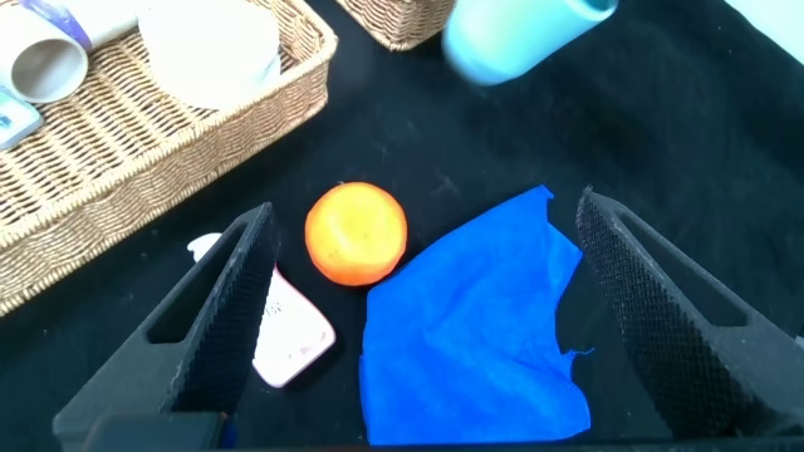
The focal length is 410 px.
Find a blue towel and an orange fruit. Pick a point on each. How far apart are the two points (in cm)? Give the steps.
Blue towel: pixel (467, 381), depth: about 27.2 cm
Orange fruit: pixel (356, 226), depth: about 27.6 cm
Difference in the image plane: about 12.8 cm
Depth difference = 27.6 - 27.2 = 0.4 cm
Total distance = sqrt(difference in the image plane^2 + depth difference^2) = sqrt(12.8^2 + 0.4^2) = 12.8 cm
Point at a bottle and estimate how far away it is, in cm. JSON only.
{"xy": [504, 33], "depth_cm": 26.8}
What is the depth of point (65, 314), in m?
0.260
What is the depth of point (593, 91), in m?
0.469
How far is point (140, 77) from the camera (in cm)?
33.2
